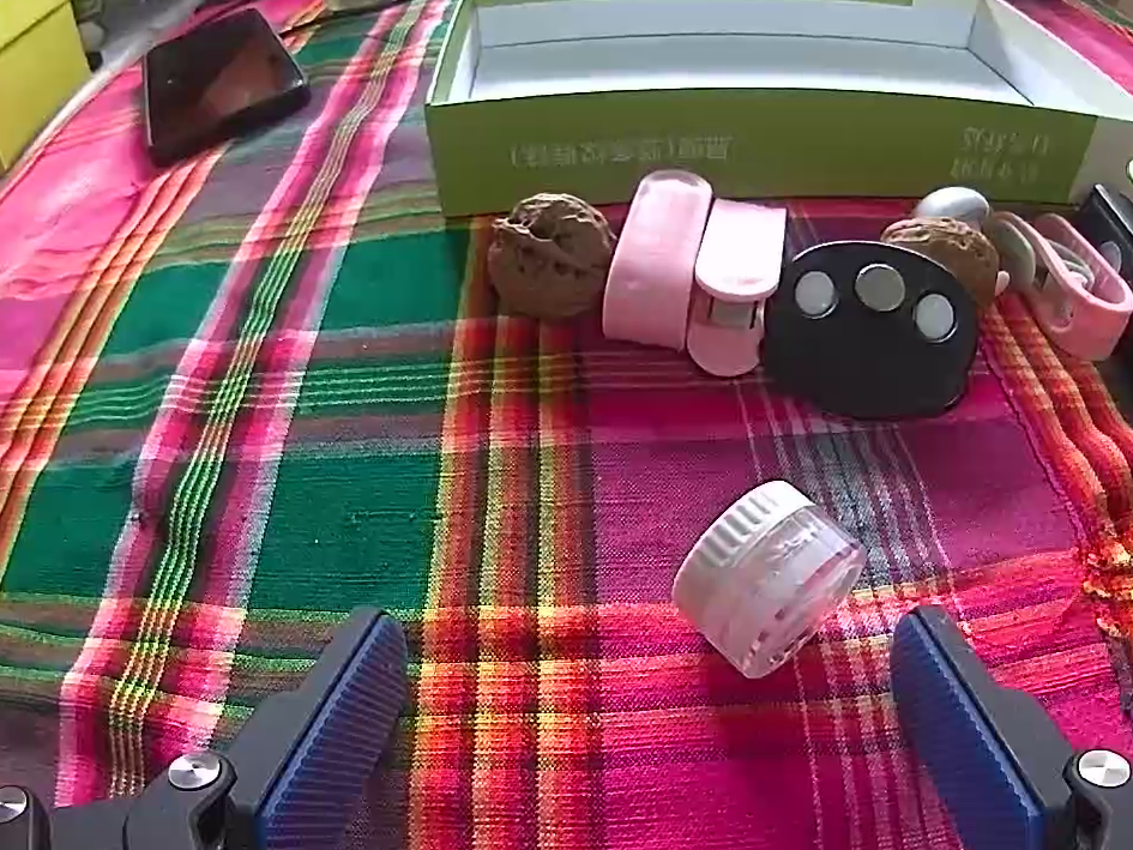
> hey which is further back, the pink case near (652, 265) or the phone near (227, 76)
The phone.
> Any idea how wide the pink case near (652, 265) is?
1.8cm.
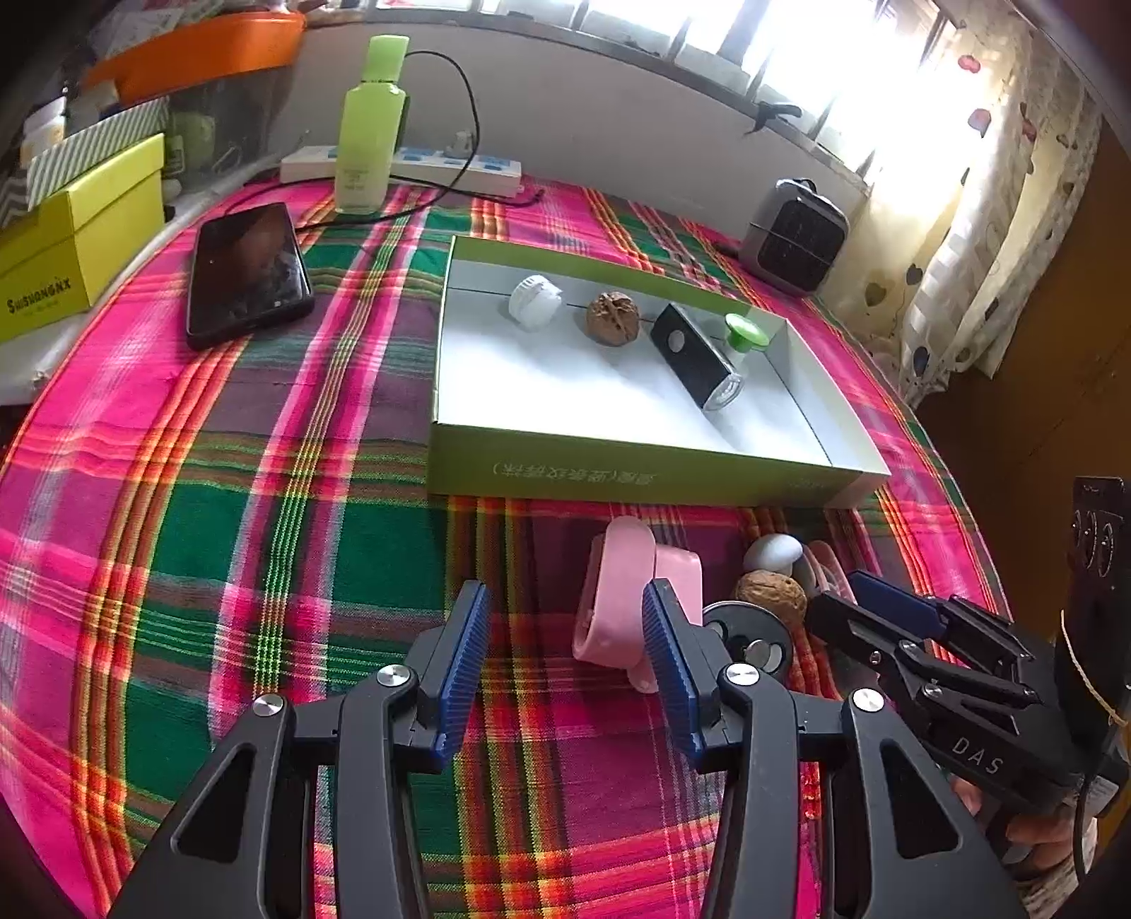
> hey which is further back, the plaid cloth or the box near (548, 413)
The box.
